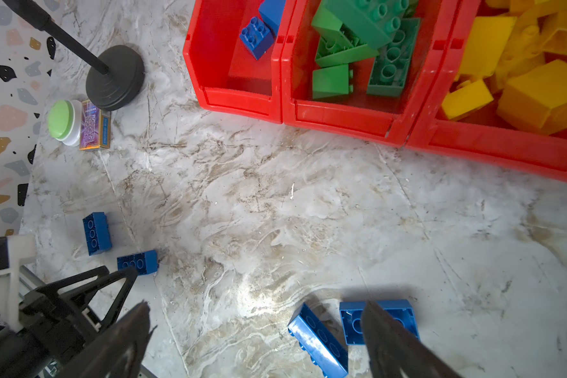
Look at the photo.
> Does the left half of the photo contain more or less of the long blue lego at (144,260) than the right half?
more
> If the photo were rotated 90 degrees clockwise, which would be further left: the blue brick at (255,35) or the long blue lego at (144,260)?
the long blue lego
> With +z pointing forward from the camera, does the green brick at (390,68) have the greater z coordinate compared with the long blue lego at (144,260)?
no
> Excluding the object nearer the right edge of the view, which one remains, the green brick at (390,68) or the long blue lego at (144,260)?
the long blue lego
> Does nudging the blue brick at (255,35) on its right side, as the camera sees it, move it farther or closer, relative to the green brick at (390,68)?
farther
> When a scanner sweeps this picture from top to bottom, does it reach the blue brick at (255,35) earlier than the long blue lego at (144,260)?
yes
